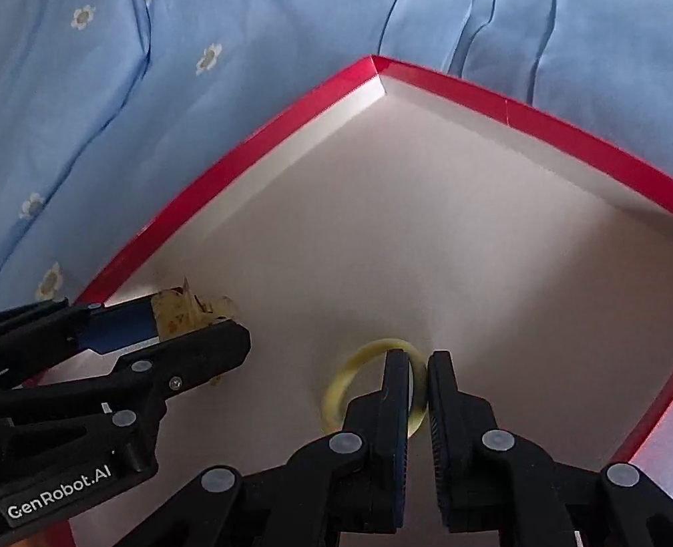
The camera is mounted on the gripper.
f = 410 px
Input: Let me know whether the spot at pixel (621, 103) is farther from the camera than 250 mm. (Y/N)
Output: N
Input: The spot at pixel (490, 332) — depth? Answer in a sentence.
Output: The distance between the lens and the spot at pixel (490, 332) is 131 mm.
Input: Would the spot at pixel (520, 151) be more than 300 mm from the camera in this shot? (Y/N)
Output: N
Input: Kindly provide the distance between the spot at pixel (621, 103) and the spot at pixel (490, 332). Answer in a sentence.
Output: In the real scene, the spot at pixel (621, 103) and the spot at pixel (490, 332) are separated by 126 mm, point to point.
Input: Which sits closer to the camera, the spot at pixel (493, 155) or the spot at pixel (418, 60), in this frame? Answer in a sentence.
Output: Of the spot at pixel (493, 155) and the spot at pixel (418, 60), the lower depth value goes to the spot at pixel (493, 155).
